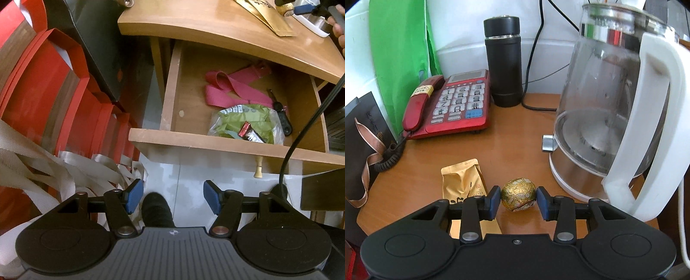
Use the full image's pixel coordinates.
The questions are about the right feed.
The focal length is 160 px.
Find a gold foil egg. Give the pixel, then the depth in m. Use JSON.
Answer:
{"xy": [518, 194], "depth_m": 0.125}

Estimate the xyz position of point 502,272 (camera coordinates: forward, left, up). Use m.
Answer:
(0.037, 0.005, -0.038)

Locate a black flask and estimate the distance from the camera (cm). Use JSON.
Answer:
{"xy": [503, 62], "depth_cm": 28.9}

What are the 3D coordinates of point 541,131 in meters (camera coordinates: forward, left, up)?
(0.280, -0.043, 0.032)

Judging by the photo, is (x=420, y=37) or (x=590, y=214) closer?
(x=590, y=214)

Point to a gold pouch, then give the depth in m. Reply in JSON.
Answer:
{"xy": [462, 179], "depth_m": 0.170}

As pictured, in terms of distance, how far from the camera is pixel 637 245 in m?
0.039

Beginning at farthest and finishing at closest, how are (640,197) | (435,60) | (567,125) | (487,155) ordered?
(435,60) → (487,155) → (567,125) → (640,197)

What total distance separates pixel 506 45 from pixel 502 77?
2.91 inches

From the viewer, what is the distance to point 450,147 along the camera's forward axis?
10.30 inches

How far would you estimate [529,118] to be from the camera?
312 mm

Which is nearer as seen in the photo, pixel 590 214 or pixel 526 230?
pixel 590 214

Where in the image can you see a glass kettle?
[614, 103]

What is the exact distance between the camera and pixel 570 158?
154 mm

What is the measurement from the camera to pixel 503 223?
163mm

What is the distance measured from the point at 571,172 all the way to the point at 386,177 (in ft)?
1.001

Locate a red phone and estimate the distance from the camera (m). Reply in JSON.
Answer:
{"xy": [448, 105], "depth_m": 0.285}

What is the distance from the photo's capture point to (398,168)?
23.1cm

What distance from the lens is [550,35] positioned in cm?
31.5

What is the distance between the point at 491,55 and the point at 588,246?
340 millimetres

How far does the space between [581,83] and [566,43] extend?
0.302 metres

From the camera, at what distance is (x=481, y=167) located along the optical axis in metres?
0.227

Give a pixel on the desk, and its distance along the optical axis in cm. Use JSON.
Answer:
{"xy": [521, 133], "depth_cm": 27.9}
